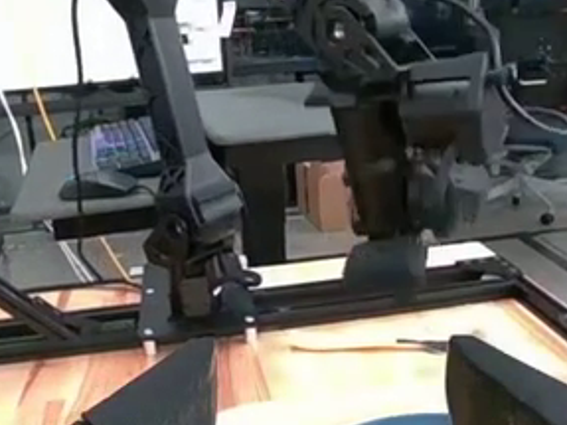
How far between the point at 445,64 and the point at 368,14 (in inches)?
2.71

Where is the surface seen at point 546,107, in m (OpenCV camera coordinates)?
(0.984, -0.390, 2.426)

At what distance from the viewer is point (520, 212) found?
12.092ft

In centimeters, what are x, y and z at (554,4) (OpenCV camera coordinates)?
(97.0, -74.1, 233.7)

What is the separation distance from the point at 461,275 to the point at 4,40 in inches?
109.99

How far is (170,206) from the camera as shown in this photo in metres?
0.65

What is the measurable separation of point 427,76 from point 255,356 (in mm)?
329

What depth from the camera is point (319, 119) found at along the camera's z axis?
1.21 metres

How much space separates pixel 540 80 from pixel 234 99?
1.44 meters

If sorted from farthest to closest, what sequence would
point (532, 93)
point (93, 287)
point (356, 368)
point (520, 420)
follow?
point (532, 93), point (93, 287), point (356, 368), point (520, 420)

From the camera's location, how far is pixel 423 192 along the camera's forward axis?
527mm

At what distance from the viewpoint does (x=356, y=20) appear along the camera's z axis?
1.620ft

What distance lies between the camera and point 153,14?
608 mm

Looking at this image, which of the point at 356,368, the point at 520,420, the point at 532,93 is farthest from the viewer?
the point at 532,93

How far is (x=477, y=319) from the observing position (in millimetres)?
702

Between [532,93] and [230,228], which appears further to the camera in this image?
[532,93]

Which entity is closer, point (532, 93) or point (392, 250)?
point (392, 250)

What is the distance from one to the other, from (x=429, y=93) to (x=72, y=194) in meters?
0.72

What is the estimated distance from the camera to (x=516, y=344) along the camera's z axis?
2.116 ft

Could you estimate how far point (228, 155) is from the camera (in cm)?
106.4

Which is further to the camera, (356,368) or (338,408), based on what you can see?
(356,368)

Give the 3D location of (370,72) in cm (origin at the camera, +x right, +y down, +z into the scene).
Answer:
(6.7, -10.7, 49.9)

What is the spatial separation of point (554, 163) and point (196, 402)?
4132 mm
